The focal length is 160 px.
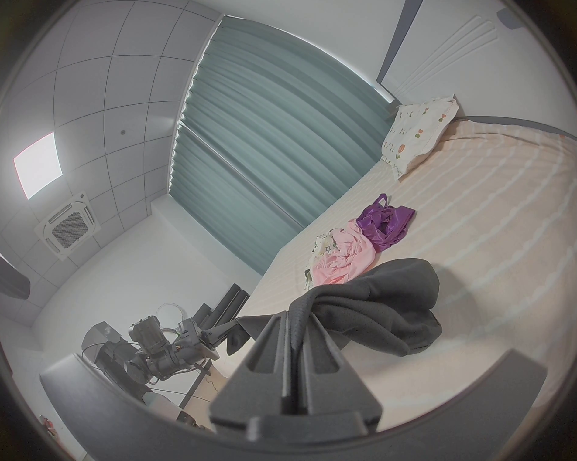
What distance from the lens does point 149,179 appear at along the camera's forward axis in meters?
2.17

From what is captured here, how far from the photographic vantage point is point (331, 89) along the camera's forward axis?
1167mm

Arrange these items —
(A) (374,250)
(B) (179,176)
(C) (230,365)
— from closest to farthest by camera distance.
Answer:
1. (A) (374,250)
2. (C) (230,365)
3. (B) (179,176)

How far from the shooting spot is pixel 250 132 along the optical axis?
167.6 centimetres

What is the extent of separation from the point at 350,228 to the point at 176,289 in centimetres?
311.4

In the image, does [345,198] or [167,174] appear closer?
[345,198]

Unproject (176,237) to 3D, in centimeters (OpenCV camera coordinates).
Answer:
(-227.3, 13.3, 278.3)

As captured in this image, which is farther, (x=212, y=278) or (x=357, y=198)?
(x=212, y=278)

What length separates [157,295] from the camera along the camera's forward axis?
7.069 ft

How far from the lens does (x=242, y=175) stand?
2044mm

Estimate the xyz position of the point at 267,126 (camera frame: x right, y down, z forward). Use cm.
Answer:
(-24.1, -117.6, 157.7)

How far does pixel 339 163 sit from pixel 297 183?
54.4cm

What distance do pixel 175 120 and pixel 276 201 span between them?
6.882ft

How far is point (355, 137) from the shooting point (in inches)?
53.32

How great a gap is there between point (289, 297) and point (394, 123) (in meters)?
1.32

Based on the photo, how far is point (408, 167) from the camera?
0.55 meters

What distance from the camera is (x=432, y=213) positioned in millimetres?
337

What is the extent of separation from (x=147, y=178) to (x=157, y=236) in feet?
3.90

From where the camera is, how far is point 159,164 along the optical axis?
2167 millimetres

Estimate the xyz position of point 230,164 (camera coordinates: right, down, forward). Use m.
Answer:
(-0.808, -0.907, 2.013)

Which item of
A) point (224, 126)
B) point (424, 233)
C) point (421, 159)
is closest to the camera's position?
point (424, 233)

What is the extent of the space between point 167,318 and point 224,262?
148.6 centimetres

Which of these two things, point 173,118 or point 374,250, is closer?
point 374,250
